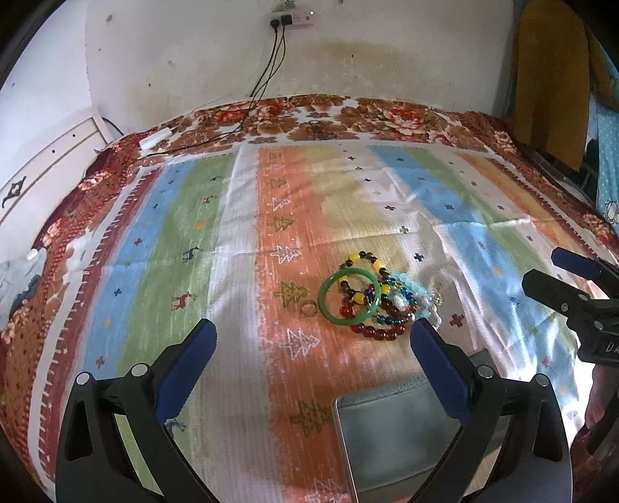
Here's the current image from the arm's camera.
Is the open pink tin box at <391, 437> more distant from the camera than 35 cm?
No
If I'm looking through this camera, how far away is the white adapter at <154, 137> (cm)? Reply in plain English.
Measured from the camera, the white adapter at <154, 137> is 70.0 cm away.
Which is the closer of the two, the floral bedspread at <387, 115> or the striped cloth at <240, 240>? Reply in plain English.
Depth-wise, of the floral bedspread at <387, 115> and the striped cloth at <240, 240>, the nearer is the striped cloth.
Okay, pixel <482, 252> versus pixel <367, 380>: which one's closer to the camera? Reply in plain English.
Of pixel <482, 252> and pixel <367, 380>, nearest the camera position is pixel <367, 380>.
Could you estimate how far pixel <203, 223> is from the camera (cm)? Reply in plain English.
Pixel <203, 223> is at a depth of 38.2 cm.
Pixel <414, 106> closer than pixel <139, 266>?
No
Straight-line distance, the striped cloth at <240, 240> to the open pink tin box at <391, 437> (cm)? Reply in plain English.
Between the striped cloth at <240, 240> and the open pink tin box at <391, 437>, the distance is 32.6 cm.
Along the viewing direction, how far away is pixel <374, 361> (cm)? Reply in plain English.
The camera is separated from pixel <374, 361> by 22.4 cm.
